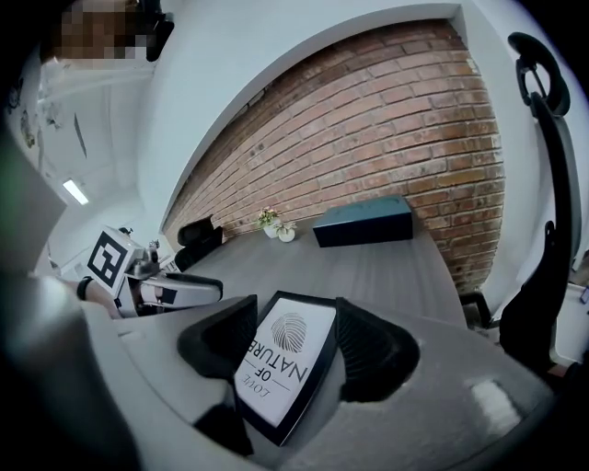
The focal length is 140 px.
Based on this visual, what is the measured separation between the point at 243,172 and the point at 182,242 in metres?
0.610

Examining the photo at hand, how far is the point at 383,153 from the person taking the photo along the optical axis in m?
0.433

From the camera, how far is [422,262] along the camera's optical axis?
19.2 centimetres

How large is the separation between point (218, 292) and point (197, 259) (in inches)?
35.36

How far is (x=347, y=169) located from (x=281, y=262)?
446 mm

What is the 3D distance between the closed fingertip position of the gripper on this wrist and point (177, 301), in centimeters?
15.2

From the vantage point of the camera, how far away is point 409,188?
44.0cm

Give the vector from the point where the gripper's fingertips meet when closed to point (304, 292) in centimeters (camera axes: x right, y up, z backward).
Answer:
(2.5, -6.9, -15.8)

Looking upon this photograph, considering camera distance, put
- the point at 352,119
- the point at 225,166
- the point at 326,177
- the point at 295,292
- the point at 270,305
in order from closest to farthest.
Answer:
the point at 270,305 < the point at 295,292 < the point at 352,119 < the point at 326,177 < the point at 225,166

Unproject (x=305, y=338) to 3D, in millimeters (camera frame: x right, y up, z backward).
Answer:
(14, -149, -166)

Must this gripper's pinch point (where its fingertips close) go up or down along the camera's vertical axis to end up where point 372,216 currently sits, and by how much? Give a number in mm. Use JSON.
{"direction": "up", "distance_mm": 85}

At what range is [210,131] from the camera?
599mm

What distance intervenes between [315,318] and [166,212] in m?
2.649

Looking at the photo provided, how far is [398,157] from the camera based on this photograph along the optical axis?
1.359 ft

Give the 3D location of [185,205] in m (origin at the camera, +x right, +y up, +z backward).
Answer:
(-1.324, 0.307, -1.416)

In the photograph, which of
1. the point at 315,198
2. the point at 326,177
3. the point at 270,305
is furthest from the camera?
the point at 315,198

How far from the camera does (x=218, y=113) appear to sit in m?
0.511

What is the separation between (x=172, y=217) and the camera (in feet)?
6.298

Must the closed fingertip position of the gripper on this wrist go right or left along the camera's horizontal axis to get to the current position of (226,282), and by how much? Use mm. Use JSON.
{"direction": "left", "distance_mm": 221}

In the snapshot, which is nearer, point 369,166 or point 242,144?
point 369,166

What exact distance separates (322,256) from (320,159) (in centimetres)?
42.4

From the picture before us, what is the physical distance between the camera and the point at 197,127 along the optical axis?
0.609 meters

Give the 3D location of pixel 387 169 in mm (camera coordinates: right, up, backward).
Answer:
(356, 236, -453)

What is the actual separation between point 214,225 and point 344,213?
1267mm

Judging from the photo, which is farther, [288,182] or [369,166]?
[288,182]

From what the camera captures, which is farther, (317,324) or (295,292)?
(295,292)

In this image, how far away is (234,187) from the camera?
0.873m
